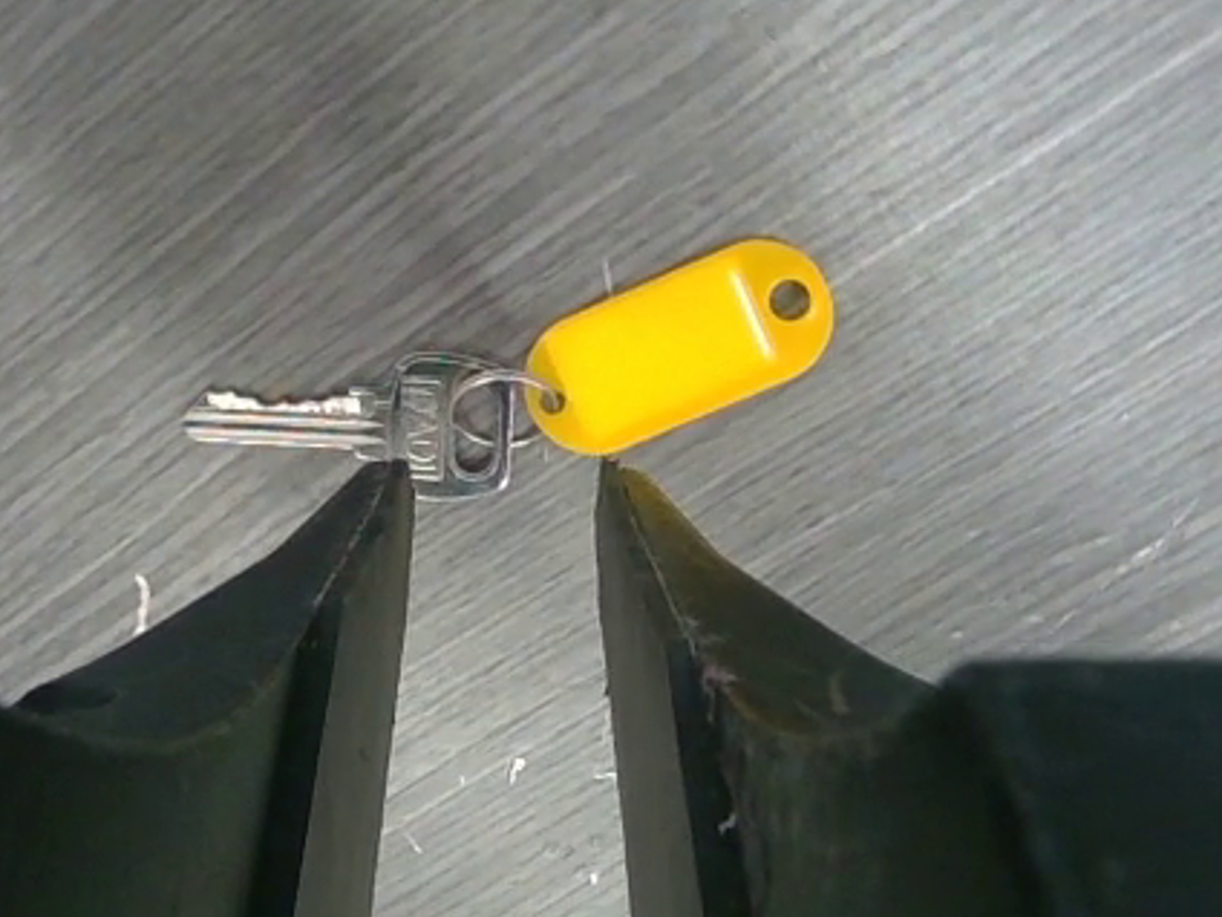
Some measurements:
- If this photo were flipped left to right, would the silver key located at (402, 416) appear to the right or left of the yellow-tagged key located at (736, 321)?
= right
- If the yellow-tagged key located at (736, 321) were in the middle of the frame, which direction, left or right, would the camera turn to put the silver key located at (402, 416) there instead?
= left
